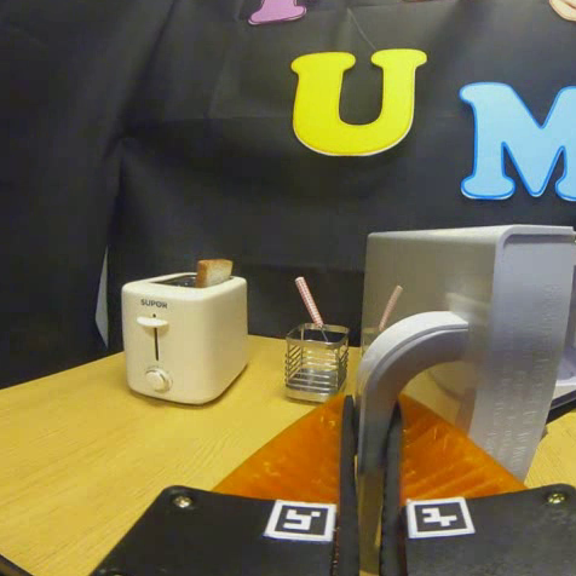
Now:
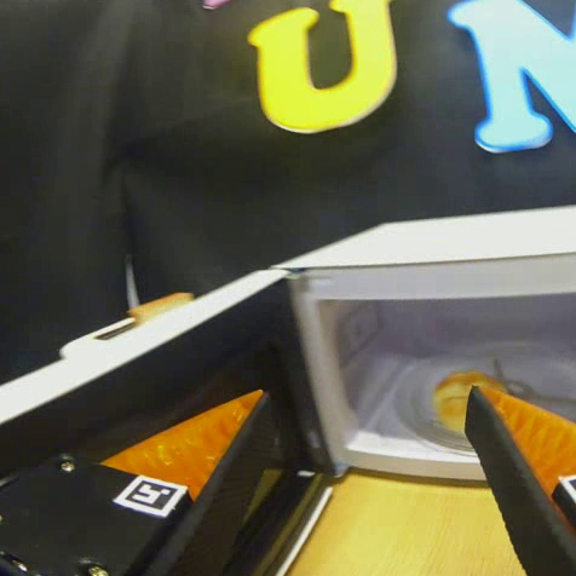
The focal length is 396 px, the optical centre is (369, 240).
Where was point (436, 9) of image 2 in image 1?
[450, 79]
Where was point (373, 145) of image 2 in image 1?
[378, 176]
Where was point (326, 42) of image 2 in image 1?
[358, 86]
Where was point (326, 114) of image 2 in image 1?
[347, 144]
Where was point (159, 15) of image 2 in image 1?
[197, 13]
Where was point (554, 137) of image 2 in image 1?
[515, 194]
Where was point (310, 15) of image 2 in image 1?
[349, 59]
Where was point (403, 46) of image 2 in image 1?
[419, 105]
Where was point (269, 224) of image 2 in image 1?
[271, 222]
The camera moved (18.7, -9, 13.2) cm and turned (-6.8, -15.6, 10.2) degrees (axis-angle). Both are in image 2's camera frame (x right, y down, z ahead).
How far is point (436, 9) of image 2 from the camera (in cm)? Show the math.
In image 1: (450, 79)
Lens distortion: too large to triangulate
Depth by eye ≈ 53.8 cm
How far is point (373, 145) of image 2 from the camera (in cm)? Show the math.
In image 1: (378, 176)
Lens distortion: too large to triangulate
Depth by eye ≈ 60.6 cm
